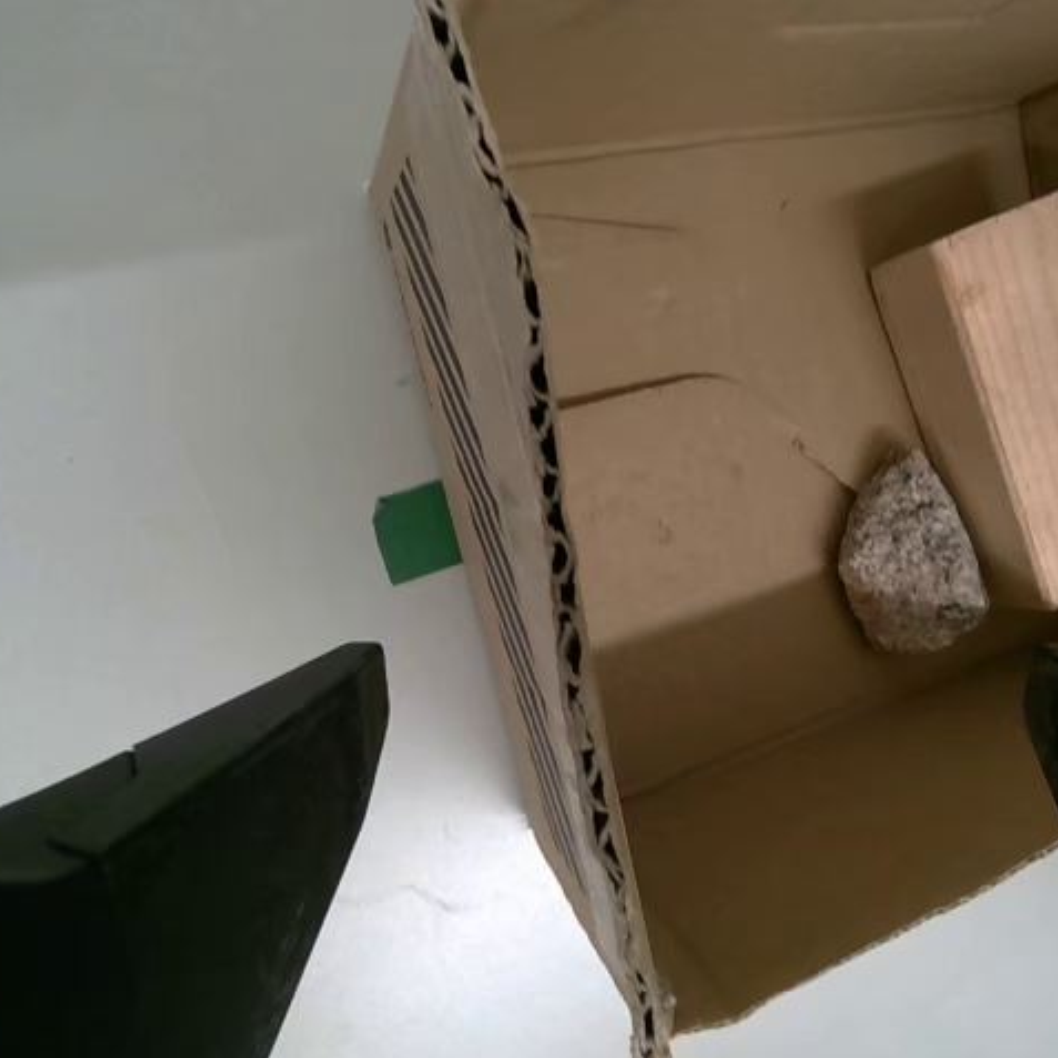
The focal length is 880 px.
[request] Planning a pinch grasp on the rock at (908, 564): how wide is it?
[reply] 42 millimeters.
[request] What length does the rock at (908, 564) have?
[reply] 61 millimeters.
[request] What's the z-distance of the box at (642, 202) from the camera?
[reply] 263 millimeters.
